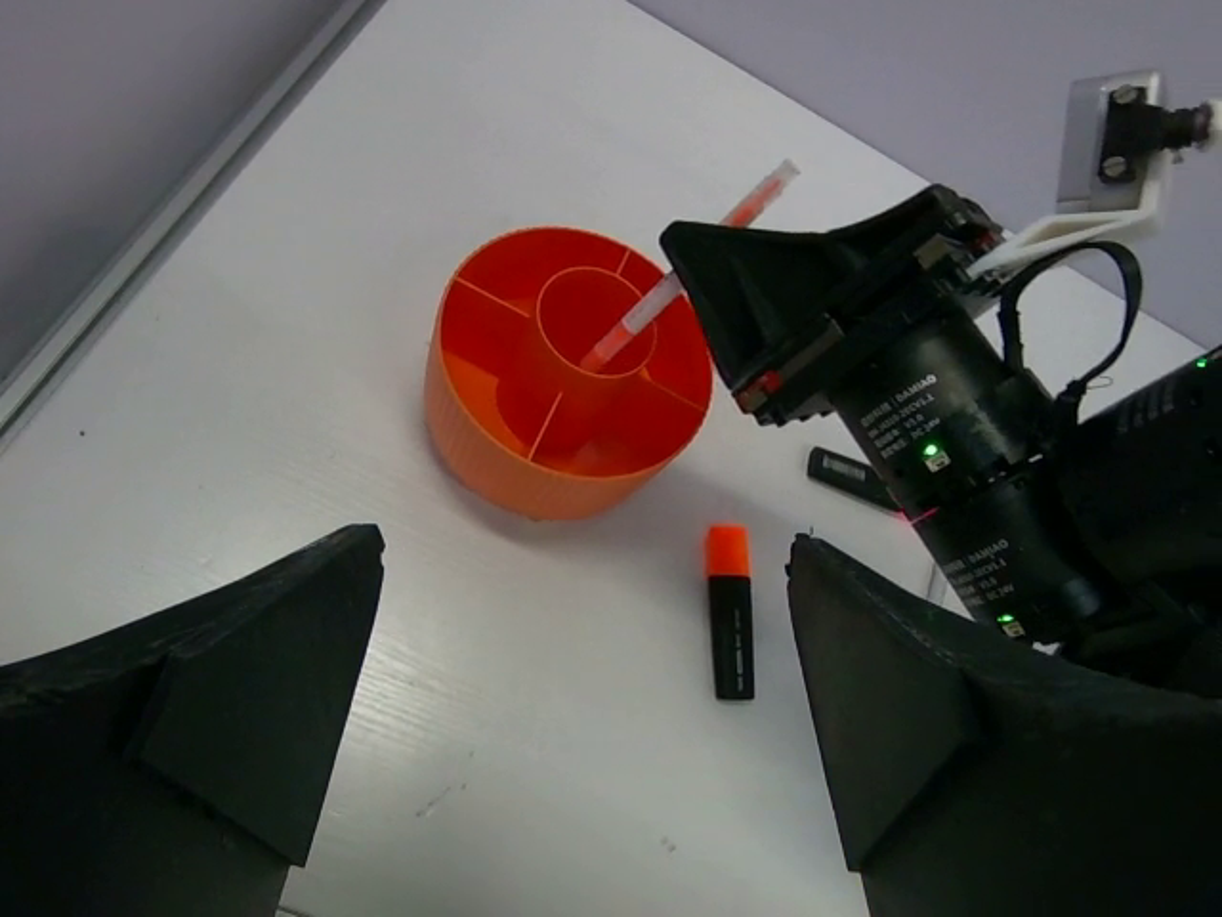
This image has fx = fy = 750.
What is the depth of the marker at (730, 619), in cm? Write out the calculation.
Physical size ≈ 10.4 cm
Endpoints: (726, 525), (734, 699)
Apparent size = √((734 − 726)² + (699 − 525)²) = 174 px
Distance = focal length × physical size / apparent size = 750 × 10.4 / 174 = 44.8 cm
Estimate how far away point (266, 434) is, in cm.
41.2
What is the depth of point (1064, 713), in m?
0.060
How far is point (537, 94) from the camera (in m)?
0.573
